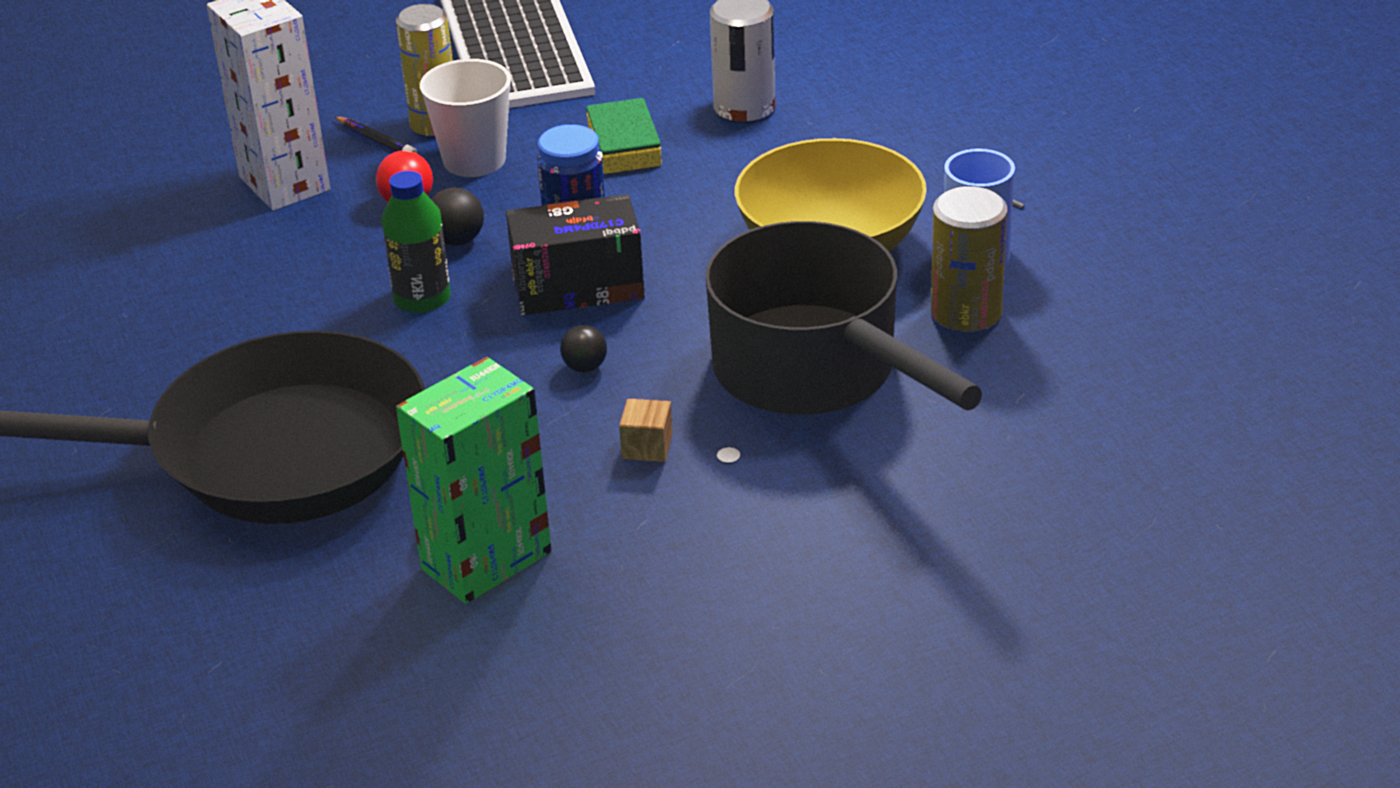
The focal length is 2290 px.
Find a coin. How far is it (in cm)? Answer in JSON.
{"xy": [728, 455], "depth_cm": 197.7}
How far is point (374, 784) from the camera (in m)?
1.692
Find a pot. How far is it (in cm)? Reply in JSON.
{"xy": [812, 294], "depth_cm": 213.9}
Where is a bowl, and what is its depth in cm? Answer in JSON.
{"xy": [834, 188], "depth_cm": 226.9}
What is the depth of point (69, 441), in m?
2.033
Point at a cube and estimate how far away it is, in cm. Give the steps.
Position in the image: (646, 430)
Opposite edges: (643, 460), (647, 400)
Apparent size = sqrt((647 - 643)^2 + (460 - 400)^2) = 60 px
True size: about 5.2 cm
Distance from the camera = focal length * true size / apparent size = 2290 * 5.2 / 60 = 198.5 cm
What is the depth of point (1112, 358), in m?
2.069
